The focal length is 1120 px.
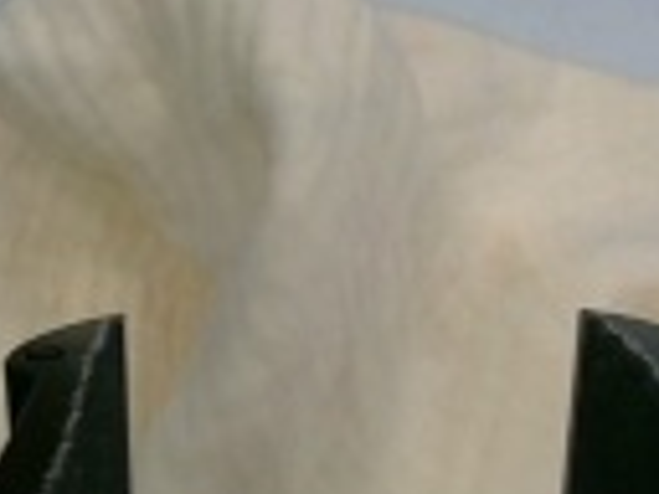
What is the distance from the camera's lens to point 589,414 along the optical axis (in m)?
0.102

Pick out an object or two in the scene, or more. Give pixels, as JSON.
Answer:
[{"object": "knit fabric", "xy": [383, 388]}]

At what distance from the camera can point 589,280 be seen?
0.665 feet

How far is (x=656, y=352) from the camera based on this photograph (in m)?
0.093

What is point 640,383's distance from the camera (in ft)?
0.302

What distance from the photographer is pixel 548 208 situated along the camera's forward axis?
21.5cm
